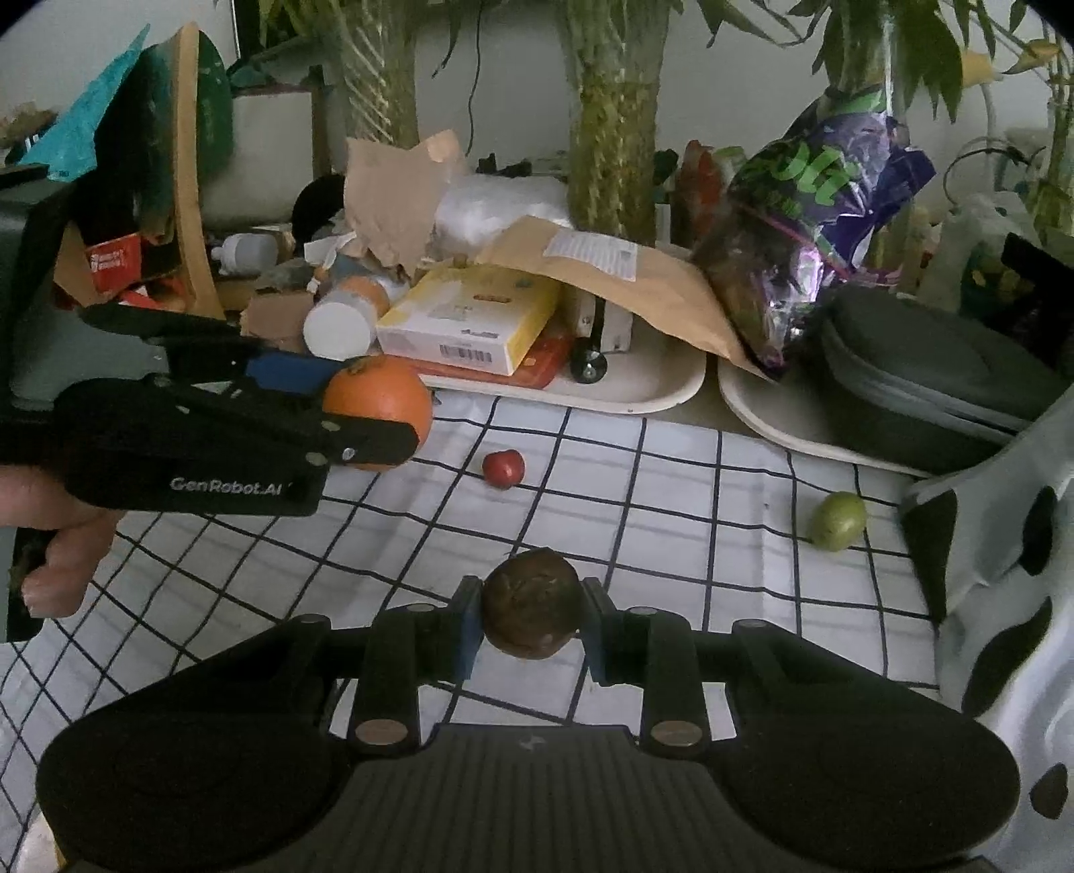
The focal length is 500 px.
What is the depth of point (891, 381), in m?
0.214
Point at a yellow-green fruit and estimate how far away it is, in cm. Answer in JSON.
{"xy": [837, 522], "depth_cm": 21.3}
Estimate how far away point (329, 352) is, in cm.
34.0
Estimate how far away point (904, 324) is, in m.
0.243
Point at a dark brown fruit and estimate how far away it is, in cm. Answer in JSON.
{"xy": [531, 598], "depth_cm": 13.4}
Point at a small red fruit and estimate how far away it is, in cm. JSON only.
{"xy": [505, 468], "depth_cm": 26.0}
